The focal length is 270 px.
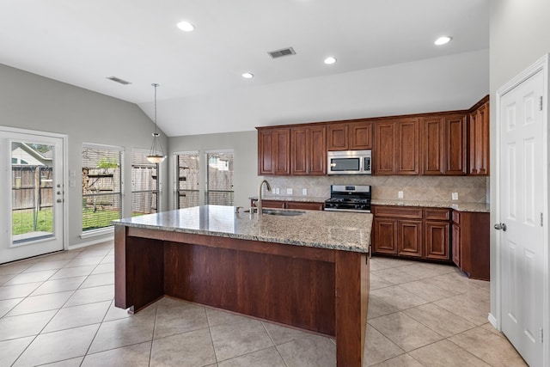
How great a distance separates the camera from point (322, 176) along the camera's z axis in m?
5.38

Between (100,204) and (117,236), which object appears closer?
(117,236)

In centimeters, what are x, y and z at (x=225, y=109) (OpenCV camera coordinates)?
(-104, -155, 565)

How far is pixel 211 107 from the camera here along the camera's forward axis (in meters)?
5.69

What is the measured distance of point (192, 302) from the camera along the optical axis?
2.80m

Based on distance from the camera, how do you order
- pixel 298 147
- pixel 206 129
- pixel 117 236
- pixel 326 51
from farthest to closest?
1. pixel 206 129
2. pixel 298 147
3. pixel 326 51
4. pixel 117 236

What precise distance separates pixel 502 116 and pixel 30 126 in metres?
6.15

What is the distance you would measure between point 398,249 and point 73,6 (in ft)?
16.6

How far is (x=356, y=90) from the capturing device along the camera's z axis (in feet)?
14.6

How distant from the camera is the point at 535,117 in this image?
71.2 inches

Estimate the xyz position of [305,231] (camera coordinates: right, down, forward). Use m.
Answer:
(0.23, 0.36, 2.02)

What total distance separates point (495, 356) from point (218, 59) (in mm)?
4203

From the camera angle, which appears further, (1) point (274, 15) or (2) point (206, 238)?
(1) point (274, 15)

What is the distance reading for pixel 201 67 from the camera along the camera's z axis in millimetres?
3990

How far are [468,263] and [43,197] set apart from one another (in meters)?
6.58

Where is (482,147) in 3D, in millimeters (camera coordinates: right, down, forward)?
(2698, -469, 3498)

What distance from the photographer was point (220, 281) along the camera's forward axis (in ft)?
8.62

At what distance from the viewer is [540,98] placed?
1.76 metres

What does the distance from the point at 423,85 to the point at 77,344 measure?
5.12 meters

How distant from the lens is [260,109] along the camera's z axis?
5.39 metres

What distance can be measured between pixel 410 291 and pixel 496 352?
43.5 inches

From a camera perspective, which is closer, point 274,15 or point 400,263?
point 274,15

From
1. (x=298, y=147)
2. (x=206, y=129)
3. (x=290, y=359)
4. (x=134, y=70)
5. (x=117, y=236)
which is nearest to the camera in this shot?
(x=290, y=359)
